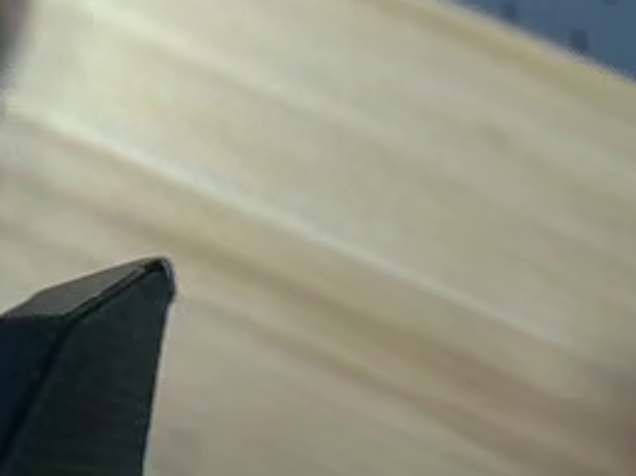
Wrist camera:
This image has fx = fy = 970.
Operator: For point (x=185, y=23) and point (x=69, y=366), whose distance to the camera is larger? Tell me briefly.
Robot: I'd go with point (x=185, y=23).
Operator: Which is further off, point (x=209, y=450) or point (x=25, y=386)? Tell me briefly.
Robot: Point (x=209, y=450) lies farther out.
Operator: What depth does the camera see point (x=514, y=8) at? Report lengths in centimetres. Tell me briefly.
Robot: Roughly 29.0 centimeters from the viewpoint.
